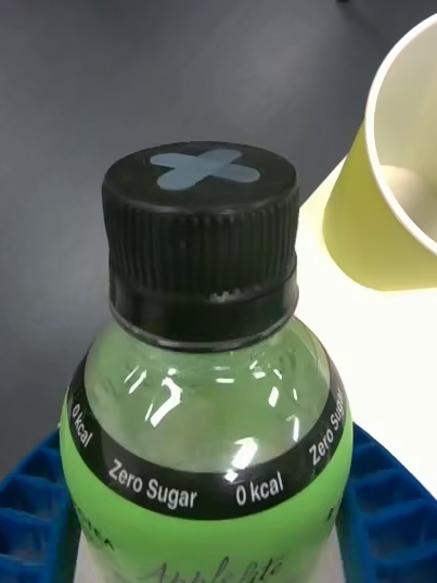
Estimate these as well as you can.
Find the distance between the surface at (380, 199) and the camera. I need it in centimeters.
Approx. 29.2 centimeters

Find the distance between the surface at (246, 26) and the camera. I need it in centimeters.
Approx. 135.7 centimeters

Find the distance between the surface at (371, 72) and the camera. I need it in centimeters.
Approx. 135.2 centimeters

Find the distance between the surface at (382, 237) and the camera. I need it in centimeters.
Approx. 33.1 centimeters

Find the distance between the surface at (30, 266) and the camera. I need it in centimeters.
Approx. 123.5 centimeters

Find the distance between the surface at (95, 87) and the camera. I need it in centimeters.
Approx. 131.7 centimeters

